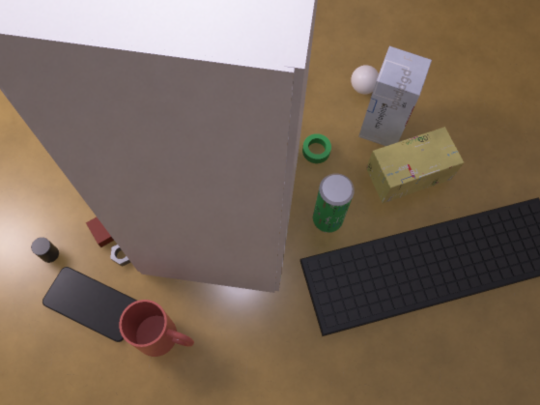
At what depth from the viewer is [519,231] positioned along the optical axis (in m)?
0.99

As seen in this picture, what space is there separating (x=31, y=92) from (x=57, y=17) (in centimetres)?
8.4

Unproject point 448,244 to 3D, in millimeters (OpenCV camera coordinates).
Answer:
(300, 70, 978)

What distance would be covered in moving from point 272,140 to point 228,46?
103mm

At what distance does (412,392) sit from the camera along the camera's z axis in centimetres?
90.5

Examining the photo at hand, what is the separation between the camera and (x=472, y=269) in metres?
0.96

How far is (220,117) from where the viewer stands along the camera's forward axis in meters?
0.45

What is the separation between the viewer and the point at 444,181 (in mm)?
1033

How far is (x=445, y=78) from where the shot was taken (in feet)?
3.67

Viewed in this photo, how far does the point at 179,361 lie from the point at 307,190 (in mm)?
357

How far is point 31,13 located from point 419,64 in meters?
0.66

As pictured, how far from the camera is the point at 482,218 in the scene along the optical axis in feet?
3.26

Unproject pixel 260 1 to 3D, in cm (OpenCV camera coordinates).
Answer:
(-0.6, -13.6, 40.0)

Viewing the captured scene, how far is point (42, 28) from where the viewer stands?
38.9 cm

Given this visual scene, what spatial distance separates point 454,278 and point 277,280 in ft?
0.98

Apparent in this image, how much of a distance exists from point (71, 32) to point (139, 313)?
1.910 feet

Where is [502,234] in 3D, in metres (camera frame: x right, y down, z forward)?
(0.394, 0.054, 0.985)

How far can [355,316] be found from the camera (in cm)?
93.1
